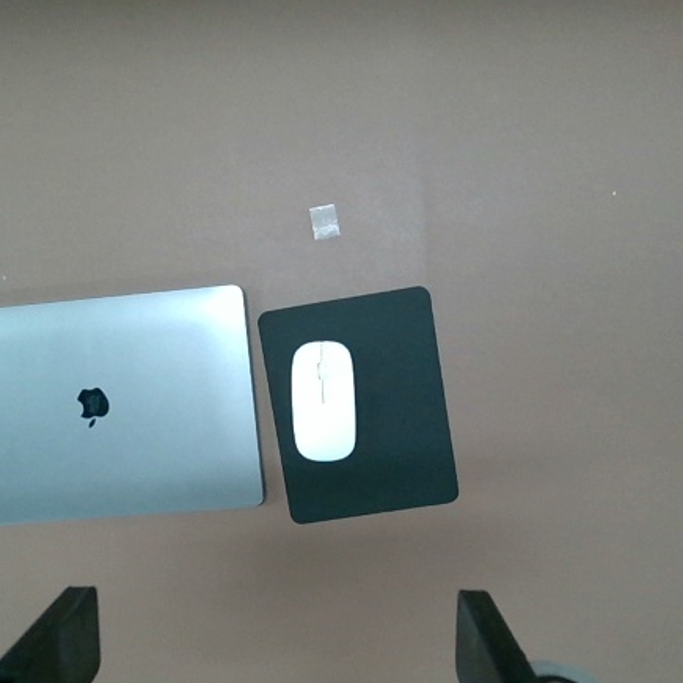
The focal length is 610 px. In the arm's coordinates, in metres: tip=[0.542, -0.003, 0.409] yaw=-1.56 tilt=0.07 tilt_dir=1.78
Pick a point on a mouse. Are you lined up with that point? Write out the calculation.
Mouse: at (324, 401)
Where the gripper would land: (335, 396)
Error right in the image ≈ -0.011 m
Error up in the image ≈ -0.004 m
Image right, in the arm's axes = (cos(yaw), sin(yaw)) = (cos(-1.56), sin(-1.56)) = (0.011, -1.000)
Image up, in the arm's axes = (-sin(yaw), cos(yaw)) = (1.000, 0.011)
Move = error right × image right + error up × image up = -0.011 × (0.011, -1.000) + (-0.004) × (1.000, 0.011) = (-0.004, 0.011) m
New position = tip + move = (0.542, -0.003) + (-0.004, 0.011) = (0.538, 0.008) m
Length of the move = √((-0.004)² + 0.011²) = 0.012 m
Lined up (within 0.02 m)? 0.012 < 0.02, so yes
